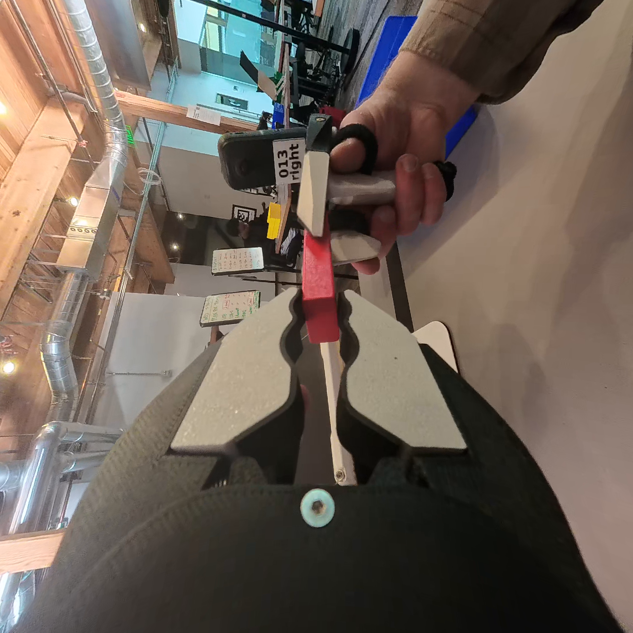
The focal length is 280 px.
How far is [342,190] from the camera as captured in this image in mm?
166

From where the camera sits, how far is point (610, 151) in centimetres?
23.1

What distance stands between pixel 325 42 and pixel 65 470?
190.89 inches

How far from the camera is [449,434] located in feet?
0.213

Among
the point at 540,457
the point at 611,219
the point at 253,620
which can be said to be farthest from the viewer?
the point at 540,457

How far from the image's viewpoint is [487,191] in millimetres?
349

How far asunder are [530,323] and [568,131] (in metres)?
0.188

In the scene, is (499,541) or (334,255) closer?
(499,541)

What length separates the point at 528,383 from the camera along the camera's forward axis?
0.945 ft

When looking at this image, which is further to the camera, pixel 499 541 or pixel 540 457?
pixel 540 457

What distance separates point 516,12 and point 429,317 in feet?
1.113

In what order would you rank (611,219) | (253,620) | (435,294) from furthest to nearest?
1. (435,294)
2. (611,219)
3. (253,620)

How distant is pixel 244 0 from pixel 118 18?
2555 millimetres

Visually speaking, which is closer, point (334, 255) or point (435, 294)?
point (334, 255)

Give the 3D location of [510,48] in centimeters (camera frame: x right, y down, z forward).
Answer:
(13.4, -18.6, 18.9)

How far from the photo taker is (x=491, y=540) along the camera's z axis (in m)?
0.045

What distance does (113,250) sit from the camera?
481.5cm

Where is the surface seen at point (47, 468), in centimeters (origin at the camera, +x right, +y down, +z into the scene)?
(-216.9, 122.3, 225.8)

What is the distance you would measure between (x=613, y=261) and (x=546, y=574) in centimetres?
29.0

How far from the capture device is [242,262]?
5.798 feet

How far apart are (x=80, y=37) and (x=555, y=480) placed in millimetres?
4650

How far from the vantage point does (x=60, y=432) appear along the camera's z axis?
2.396m

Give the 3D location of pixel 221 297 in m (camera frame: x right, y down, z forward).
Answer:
(-0.565, -0.114, 1.651)
